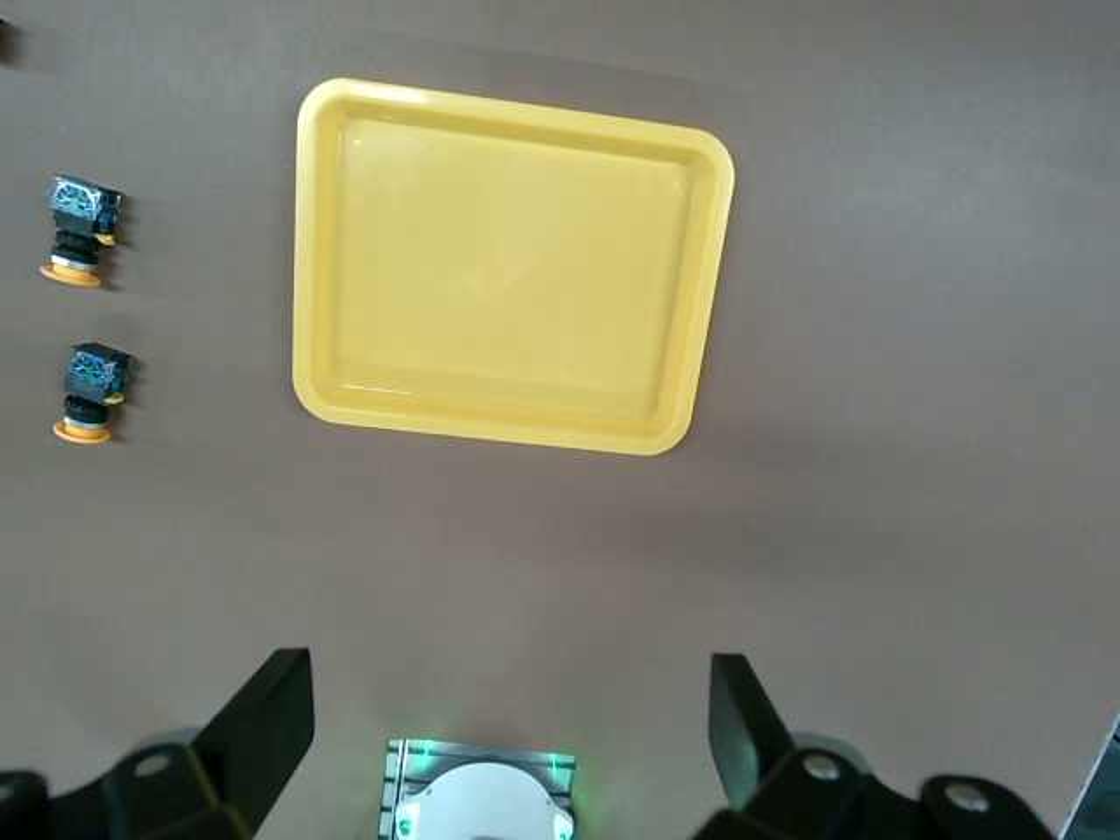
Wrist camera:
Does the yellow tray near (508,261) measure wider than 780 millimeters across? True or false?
False
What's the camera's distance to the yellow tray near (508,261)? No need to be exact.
About 56 centimeters
